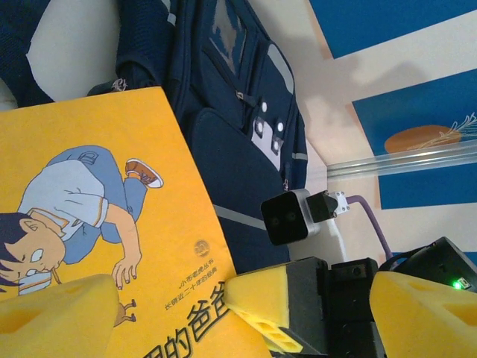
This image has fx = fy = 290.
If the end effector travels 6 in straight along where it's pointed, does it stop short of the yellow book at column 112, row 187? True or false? False.
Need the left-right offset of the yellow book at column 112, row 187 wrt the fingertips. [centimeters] Left 6.9 cm.
